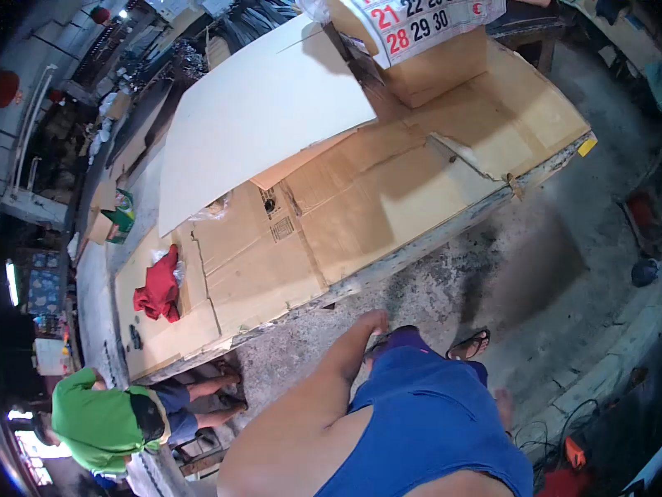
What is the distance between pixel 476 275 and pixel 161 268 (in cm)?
150.3

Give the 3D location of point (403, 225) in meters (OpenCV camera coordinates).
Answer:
(0.178, -0.057, 0.608)

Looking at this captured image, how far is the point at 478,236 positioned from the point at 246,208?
114.5cm

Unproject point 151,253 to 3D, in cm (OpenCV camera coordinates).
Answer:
(-80.8, 1.6, 93.9)

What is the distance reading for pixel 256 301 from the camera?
2.356 ft

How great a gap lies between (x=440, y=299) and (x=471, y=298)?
0.172 metres

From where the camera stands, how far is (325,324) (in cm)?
142.3

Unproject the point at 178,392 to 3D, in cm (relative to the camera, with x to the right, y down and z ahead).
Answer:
(-87.9, 82.0, 108.8)

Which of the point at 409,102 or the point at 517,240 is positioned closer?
the point at 409,102

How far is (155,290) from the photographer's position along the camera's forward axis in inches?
32.56

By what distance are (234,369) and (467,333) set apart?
152.0 cm

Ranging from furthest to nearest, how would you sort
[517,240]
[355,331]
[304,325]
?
[304,325], [517,240], [355,331]

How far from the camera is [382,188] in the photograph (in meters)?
0.642

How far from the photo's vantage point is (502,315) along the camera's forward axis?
3.471 feet

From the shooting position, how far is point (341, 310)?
1.416 meters

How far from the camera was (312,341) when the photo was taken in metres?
1.426

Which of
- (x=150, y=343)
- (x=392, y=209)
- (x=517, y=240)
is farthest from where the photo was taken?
(x=517, y=240)

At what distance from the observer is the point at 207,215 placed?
2.758 feet

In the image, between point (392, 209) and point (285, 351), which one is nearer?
point (392, 209)

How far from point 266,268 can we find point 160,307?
0.499 meters

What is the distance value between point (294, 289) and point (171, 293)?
51.8 centimetres

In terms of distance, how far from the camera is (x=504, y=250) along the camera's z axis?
1125 mm
